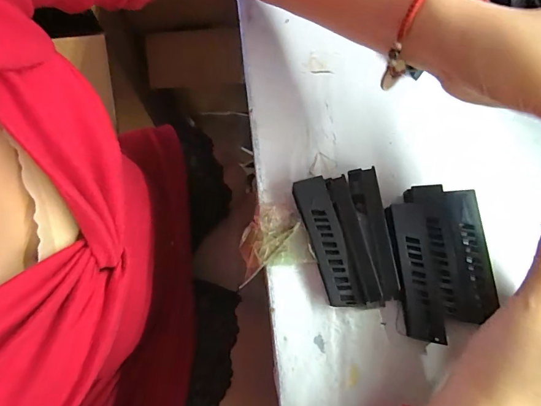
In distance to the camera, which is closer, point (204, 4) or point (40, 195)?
point (40, 195)

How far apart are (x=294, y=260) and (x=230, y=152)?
2.893 feet

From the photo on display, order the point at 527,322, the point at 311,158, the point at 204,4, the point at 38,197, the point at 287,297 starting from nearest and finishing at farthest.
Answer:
1. the point at 527,322
2. the point at 38,197
3. the point at 287,297
4. the point at 311,158
5. the point at 204,4

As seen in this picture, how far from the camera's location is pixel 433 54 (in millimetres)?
210

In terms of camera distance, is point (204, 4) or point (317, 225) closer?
point (317, 225)

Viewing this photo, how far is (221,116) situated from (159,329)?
82.5cm

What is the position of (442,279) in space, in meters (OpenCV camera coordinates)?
(0.121, 0.054, 0.258)

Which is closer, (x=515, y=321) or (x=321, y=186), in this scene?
(x=515, y=321)

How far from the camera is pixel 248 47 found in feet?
1.118

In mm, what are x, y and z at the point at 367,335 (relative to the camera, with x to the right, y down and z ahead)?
(68, 93, 261)

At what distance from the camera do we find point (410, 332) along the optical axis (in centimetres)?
25.4

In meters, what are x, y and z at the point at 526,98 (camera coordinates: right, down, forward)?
(0.129, -0.053, 0.185)

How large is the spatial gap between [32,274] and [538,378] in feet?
0.921

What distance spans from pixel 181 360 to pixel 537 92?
411mm

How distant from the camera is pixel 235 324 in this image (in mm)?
461

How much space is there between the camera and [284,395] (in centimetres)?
24.7

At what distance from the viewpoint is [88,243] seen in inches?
9.90

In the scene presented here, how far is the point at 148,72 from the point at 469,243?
2.565 ft

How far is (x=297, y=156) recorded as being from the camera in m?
0.305

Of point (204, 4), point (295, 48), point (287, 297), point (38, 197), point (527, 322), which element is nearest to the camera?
point (527, 322)

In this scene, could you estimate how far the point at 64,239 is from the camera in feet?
0.807

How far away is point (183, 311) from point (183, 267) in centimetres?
6.0

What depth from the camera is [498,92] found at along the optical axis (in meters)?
0.193
